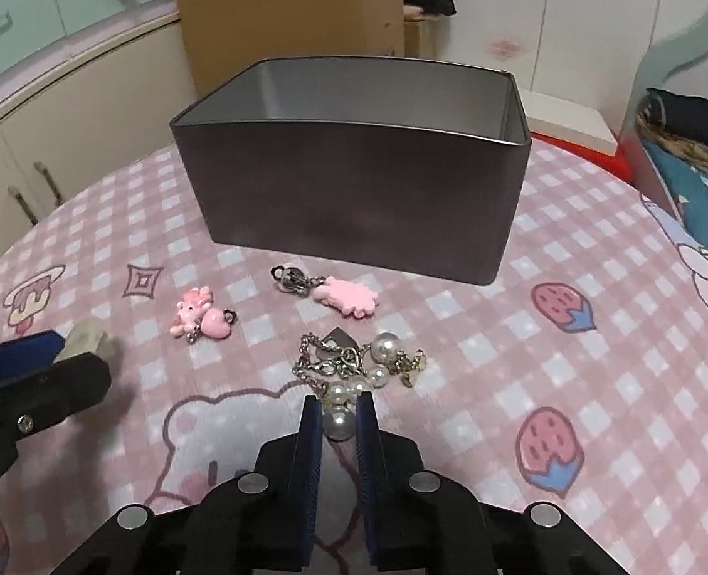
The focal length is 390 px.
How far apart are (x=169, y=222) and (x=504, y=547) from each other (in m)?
0.220

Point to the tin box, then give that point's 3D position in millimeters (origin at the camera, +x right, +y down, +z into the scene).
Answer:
[362,176], at (3, -41, 139)

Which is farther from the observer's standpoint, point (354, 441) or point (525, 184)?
point (525, 184)

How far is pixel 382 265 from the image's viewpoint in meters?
0.171

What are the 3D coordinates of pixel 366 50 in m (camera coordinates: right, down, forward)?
(0.030, -0.478, 0.676)

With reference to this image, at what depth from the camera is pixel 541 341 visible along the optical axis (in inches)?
5.63

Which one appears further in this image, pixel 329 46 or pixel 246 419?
pixel 329 46

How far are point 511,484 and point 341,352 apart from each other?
0.256 feet

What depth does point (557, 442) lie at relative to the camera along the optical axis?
0.115 m

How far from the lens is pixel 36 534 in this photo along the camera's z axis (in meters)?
0.089

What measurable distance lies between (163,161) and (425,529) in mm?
290

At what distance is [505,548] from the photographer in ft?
0.199

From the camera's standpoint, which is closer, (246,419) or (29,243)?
(246,419)

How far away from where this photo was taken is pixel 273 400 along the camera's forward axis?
0.132 metres

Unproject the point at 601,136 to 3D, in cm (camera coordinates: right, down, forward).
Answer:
(76.8, -48.1, 95.8)

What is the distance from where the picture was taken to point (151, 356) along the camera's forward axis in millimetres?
146

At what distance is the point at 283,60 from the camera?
195 mm

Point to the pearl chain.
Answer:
[359, 367]

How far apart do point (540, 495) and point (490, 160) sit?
11.2cm
